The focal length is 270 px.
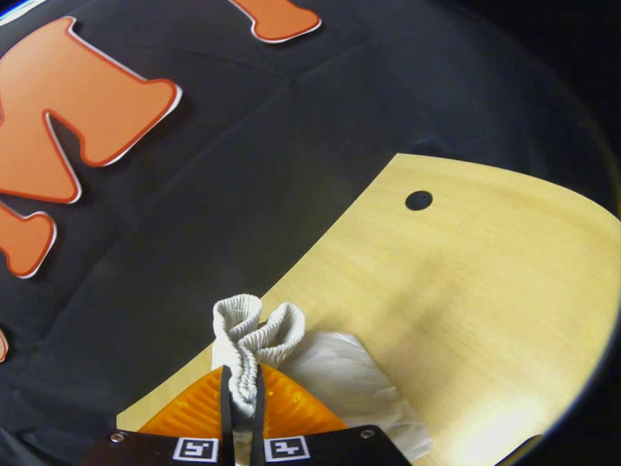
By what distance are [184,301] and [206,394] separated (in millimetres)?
319

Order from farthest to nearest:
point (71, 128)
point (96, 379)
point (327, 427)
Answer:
point (96, 379)
point (71, 128)
point (327, 427)

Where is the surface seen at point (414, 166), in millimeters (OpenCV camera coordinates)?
(231, -161, 509)

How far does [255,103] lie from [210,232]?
0.218 m

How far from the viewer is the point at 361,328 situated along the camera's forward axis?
0.327 metres

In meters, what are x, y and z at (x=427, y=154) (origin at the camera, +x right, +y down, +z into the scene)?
(0.293, -0.212, 0.554)

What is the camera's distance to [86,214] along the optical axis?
22.2 centimetres

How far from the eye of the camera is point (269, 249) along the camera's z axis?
1.397ft

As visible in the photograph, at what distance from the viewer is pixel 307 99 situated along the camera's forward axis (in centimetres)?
35.4

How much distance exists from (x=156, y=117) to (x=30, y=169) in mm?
171

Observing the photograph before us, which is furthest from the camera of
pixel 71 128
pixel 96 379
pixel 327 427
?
pixel 96 379

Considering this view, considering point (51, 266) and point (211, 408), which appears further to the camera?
point (51, 266)

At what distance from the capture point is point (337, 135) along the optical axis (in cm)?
41.6

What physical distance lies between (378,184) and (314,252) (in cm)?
21.1

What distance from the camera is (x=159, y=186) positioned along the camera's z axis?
0.899 feet

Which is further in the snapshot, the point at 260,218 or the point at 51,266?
the point at 260,218

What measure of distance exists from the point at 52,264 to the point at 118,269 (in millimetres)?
99

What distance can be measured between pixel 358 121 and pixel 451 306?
369mm

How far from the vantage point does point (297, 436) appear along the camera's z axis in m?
0.060

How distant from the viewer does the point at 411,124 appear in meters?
0.523

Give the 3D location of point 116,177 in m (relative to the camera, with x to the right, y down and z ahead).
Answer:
(-0.219, -0.082, 0.234)

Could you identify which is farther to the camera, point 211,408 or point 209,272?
point 209,272

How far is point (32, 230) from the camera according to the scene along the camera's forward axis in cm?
17.4
